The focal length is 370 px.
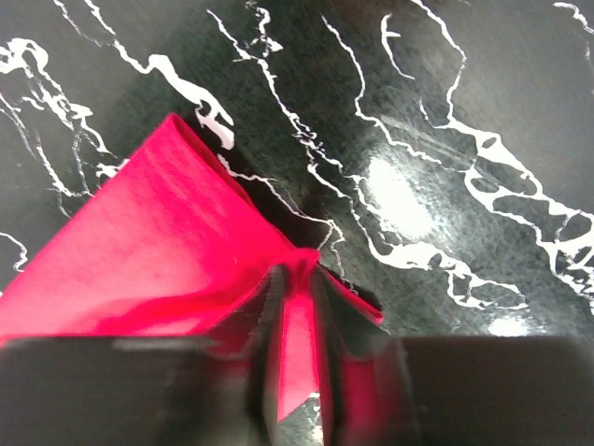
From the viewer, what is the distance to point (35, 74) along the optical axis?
171 millimetres

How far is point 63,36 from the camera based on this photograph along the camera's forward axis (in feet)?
0.540

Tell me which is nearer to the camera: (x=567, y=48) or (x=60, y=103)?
(x=567, y=48)

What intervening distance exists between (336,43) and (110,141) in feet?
0.382

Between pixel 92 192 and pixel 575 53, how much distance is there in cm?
23.0

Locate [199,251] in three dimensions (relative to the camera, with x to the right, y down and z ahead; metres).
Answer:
(-0.049, 0.015, 0.185)

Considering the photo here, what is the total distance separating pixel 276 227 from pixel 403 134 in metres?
0.075

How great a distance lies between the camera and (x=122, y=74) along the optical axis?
16.8cm

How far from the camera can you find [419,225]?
0.179 meters

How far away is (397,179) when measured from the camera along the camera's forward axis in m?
0.173

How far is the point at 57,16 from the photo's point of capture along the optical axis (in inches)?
6.37

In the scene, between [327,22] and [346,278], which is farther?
[346,278]

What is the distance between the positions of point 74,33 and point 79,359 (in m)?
0.181

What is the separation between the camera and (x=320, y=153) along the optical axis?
17.2cm

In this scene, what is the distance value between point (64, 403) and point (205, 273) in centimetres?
16.0

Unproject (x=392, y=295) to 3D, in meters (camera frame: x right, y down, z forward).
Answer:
(0.051, 0.039, 0.194)

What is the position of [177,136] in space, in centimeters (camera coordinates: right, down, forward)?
(-5.5, -4.0, 16.8)

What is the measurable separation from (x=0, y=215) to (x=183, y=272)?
10.8cm

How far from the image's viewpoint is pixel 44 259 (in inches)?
7.57

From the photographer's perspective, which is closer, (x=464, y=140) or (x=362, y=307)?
(x=464, y=140)

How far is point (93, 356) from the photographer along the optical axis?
1.31 inches
